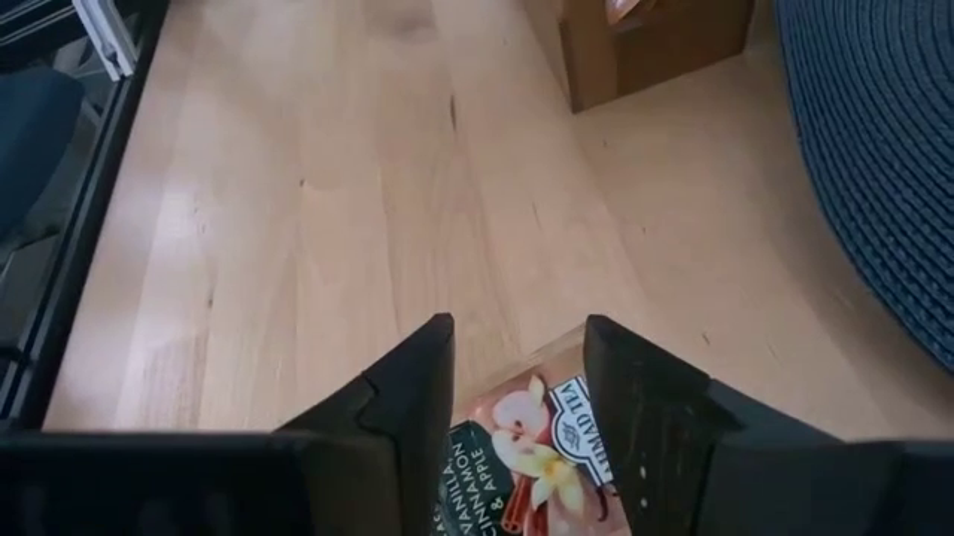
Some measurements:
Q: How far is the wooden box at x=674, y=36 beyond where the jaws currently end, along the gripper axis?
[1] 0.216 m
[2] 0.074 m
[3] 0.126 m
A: [3]
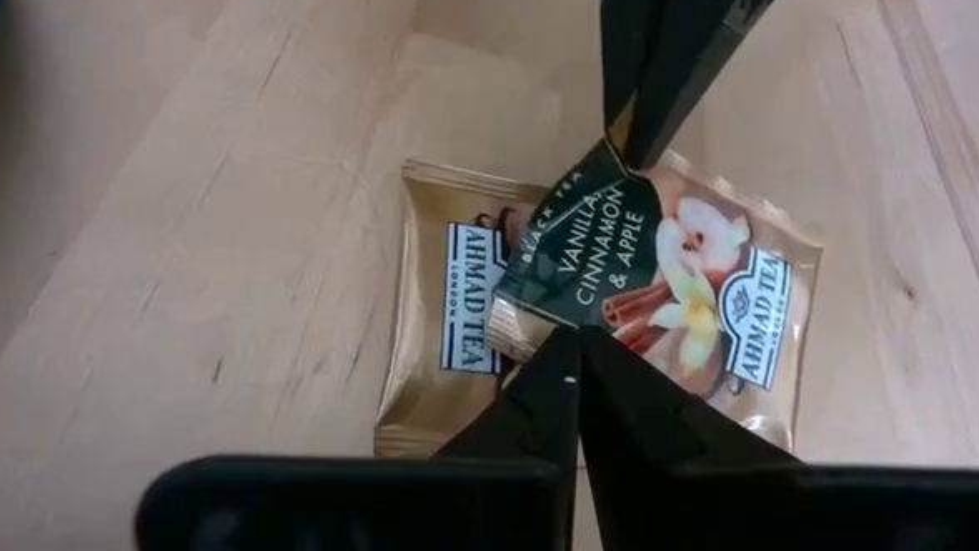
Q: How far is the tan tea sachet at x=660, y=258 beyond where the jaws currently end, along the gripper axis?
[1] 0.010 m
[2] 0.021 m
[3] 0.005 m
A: [2]
